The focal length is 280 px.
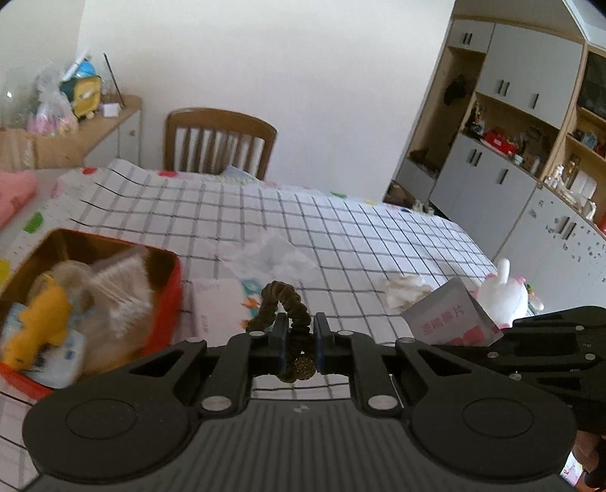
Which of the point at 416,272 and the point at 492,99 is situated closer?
the point at 416,272

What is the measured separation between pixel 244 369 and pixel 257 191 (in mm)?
512

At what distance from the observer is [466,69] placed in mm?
2210

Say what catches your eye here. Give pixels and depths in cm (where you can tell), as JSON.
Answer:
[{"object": "brown hair scrunchie", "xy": [285, 301]}, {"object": "yellow plush toy", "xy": [42, 322]}, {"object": "white plush rabbit", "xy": [504, 295], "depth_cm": 38.2}, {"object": "checked tablecloth", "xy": [341, 231], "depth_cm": 52.2}, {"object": "wooden chair", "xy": [220, 144], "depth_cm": 107.3}, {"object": "red tin box", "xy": [167, 299], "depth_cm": 23.1}]

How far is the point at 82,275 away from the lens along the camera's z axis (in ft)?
0.764

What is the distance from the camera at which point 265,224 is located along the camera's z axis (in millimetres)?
473

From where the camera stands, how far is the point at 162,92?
90.8 cm

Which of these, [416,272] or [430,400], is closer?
[430,400]

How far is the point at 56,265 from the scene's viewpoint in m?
0.227

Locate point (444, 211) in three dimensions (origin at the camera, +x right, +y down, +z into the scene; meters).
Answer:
(1.376, -0.389, 2.449)

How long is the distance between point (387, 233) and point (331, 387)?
37.5cm

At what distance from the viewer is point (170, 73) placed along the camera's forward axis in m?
0.868

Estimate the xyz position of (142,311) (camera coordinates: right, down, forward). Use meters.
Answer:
(-0.132, 0.050, 0.209)

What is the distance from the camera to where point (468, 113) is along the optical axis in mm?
2094

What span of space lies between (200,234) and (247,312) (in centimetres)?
17.4

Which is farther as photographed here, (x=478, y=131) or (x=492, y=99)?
(x=478, y=131)

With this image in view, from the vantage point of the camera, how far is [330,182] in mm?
1388

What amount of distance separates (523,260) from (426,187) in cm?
131.4
